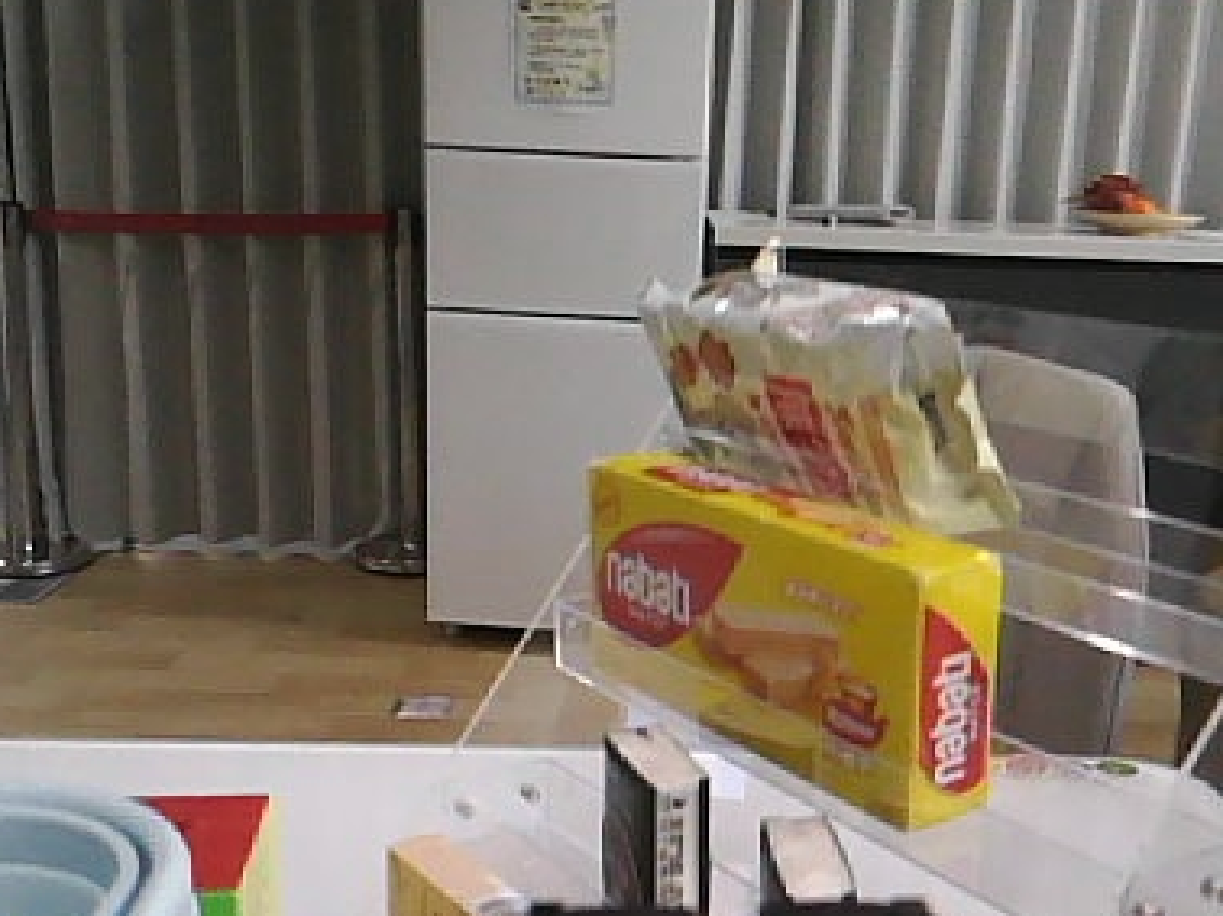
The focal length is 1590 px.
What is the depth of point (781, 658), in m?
0.565
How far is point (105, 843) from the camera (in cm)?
41.7
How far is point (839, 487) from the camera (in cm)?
59.7
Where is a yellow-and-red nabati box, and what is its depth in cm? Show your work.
Pixel: (820, 629)
Opposite edges: (754, 746), (827, 504)
Span in pixels = √((827 − 754)² + (746 − 504)²) = 253 px
Actual span ≈ 9.3 cm
Depth = focal length × actual span / span in pixels = 1590 × 9.3 / 253 = 58.4 cm
